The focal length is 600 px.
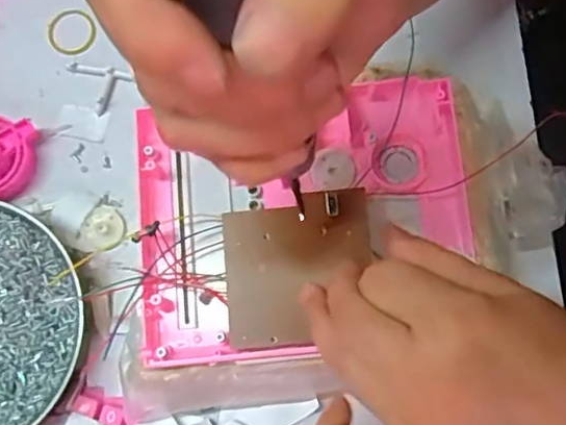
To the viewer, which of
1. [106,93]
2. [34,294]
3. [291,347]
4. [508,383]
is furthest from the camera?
[106,93]

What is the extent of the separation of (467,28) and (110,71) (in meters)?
0.212

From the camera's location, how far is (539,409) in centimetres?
20.8

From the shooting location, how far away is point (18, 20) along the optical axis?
38.7cm

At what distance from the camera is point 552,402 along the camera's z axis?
8.23 inches

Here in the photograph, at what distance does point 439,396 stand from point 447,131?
5.91 inches

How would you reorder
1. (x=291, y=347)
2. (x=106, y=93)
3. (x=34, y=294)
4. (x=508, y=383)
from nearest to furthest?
1. (x=508, y=383)
2. (x=291, y=347)
3. (x=34, y=294)
4. (x=106, y=93)

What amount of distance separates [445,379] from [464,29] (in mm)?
228

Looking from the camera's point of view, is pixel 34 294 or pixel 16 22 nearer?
pixel 34 294

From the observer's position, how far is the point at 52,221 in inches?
13.76

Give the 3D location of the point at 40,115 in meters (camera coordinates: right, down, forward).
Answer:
(-0.144, -0.057, 0.370)

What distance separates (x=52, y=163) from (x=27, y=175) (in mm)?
15

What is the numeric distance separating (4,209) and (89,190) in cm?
4.6

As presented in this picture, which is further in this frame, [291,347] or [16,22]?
[16,22]

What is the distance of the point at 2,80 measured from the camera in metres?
0.377

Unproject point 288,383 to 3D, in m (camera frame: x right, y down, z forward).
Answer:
(0.003, 0.085, 0.292)

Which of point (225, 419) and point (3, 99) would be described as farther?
point (3, 99)

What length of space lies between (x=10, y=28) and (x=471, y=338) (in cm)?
33.5

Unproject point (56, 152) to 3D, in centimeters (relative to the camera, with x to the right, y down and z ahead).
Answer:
(-13.3, -3.4, 36.3)

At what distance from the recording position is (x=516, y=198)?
0.300 m

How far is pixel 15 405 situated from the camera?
31.5 centimetres

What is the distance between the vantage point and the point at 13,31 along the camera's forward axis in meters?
0.386

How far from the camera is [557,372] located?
210mm
